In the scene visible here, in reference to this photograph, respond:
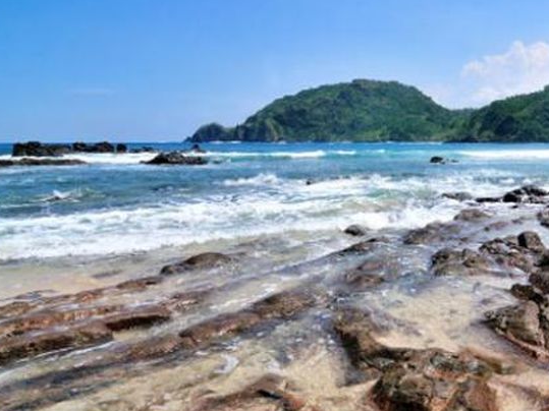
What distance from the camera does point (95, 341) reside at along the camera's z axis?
6314 mm

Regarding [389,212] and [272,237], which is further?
[389,212]

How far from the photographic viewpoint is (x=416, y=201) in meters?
21.0

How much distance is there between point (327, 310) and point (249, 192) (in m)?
17.9

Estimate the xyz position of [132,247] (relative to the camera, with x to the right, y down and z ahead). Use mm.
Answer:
(-3253, 972, 12204)

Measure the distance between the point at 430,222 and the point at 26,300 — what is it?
11.5m

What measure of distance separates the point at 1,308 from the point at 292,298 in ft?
13.4

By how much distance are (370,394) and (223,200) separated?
17.3 m

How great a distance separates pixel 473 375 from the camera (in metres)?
4.64

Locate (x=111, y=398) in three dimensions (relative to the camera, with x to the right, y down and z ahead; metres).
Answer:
(-1.44, 1.71, 4.71)

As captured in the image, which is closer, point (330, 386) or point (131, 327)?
point (330, 386)

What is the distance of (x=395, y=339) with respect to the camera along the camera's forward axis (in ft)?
20.0

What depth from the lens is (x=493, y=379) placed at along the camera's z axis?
191 inches

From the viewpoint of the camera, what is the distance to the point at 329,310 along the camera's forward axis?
23.7 ft

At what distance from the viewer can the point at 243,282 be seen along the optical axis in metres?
8.85

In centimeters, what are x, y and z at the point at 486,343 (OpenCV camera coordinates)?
(234, 153, 602)

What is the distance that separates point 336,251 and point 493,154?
70250mm

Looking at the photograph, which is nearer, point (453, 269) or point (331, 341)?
point (331, 341)

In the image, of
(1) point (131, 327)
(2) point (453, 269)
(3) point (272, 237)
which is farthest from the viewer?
(3) point (272, 237)

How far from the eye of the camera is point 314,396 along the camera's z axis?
187 inches

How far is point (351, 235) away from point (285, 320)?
7091 millimetres

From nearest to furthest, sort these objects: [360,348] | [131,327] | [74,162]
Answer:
[360,348], [131,327], [74,162]

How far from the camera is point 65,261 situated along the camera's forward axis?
35.8 ft
